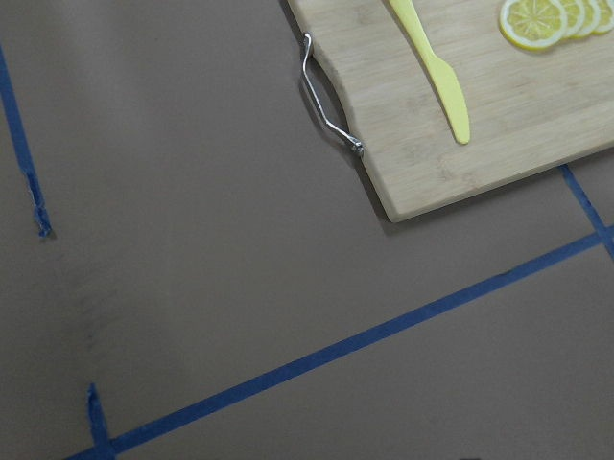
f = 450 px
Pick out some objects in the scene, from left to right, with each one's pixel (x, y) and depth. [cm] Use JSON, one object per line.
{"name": "yellow knife", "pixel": [444, 79], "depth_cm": 36.8}
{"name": "wooden cutting board", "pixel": [531, 113], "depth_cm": 37.1}
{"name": "lemon slice", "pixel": [531, 25], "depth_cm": 39.4}
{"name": "lemon slice", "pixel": [593, 14], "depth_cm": 40.6}

